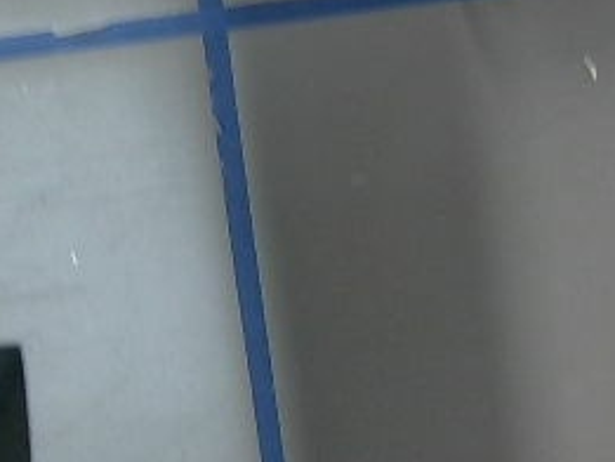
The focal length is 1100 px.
Estimate the camera's range to the surface at x=472, y=8. Spell it out.
Answer:
Forty-three centimetres
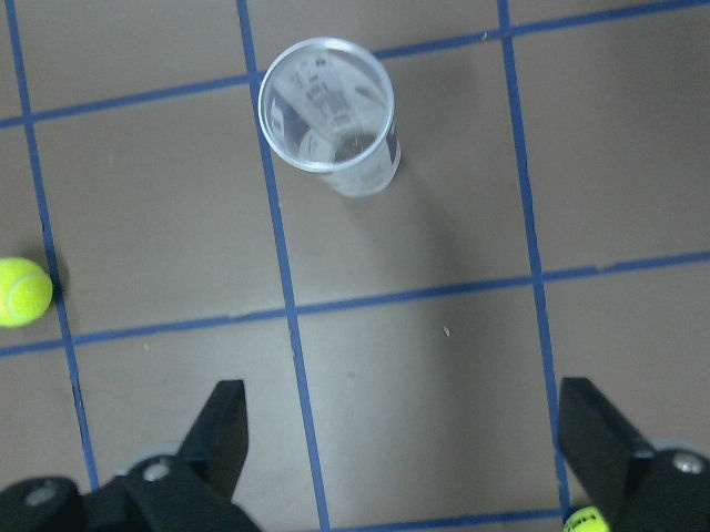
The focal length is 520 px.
Estimate the camera's range to the surface at x=486, y=303. Spell it out.
Answer:
Fifty-one centimetres
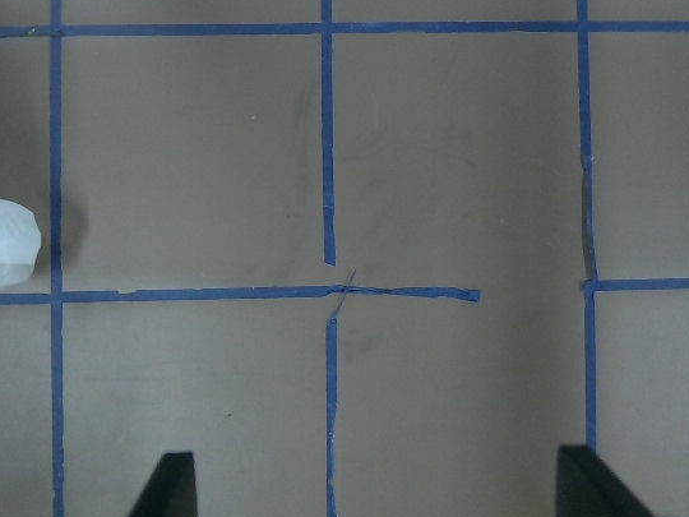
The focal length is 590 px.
Estimate the camera's range to the surface at x=301, y=358. Spell it out.
Answer:
Fifty-three centimetres
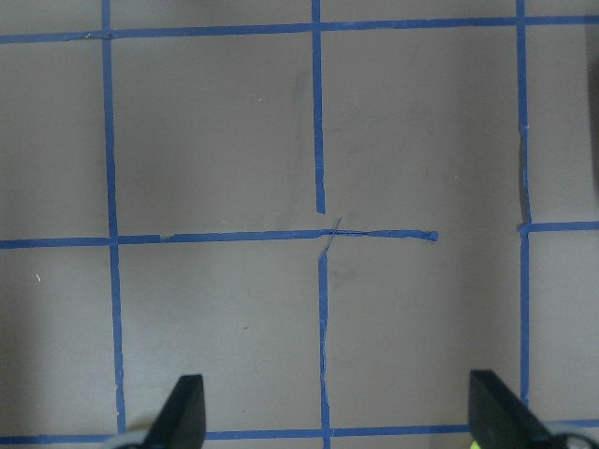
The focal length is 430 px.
Estimate the camera's range to the surface at x=64, y=338. Spell it out.
Answer:
Fifty-one centimetres
